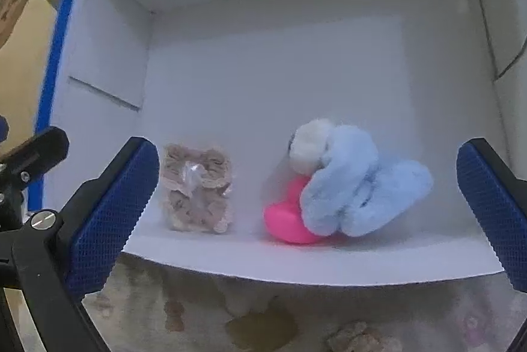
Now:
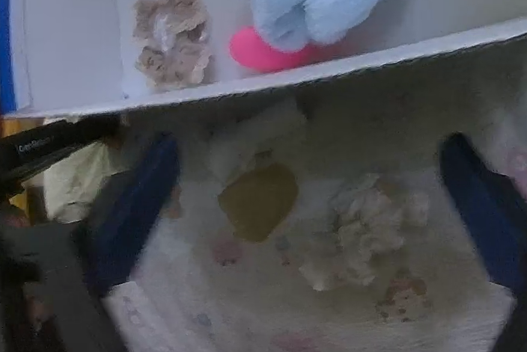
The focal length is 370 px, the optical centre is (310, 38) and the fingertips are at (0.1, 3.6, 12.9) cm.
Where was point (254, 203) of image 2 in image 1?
[259, 334]
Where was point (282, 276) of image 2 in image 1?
out of view
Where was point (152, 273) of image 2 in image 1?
out of view
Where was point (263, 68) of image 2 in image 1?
[292, 241]
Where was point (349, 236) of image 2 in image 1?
out of view
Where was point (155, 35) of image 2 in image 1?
[183, 180]
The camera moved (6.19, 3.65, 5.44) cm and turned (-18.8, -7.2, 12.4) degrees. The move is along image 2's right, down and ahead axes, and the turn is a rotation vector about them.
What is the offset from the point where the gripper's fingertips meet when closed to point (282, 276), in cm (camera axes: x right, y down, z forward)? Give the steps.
Match in image 1: out of view, so can't triangulate
Depth by eye ≈ 17.8 cm
Right of the camera ≈ -1.6 cm
Down from the camera ≈ 13.5 cm
Offset = (right, down, depth) - fingertips = (-1.6, 13.5, 17.8) - (0.1, 3.6, 12.9) = (-1.7, 9.9, 4.9) cm
Between the fingers? no
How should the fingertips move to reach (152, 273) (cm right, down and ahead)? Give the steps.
Match in image 1: out of view, so can't triangulate
Depth by eye ≈ 21.5 cm
Right of the camera ≈ -11.7 cm
Down from the camera ≈ 17.4 cm
Offset = (right, down, depth) - fingertips = (-11.7, 17.4, 21.5) - (0.1, 3.6, 12.9) = (-11.8, 13.8, 8.6) cm
Between the fingers? no
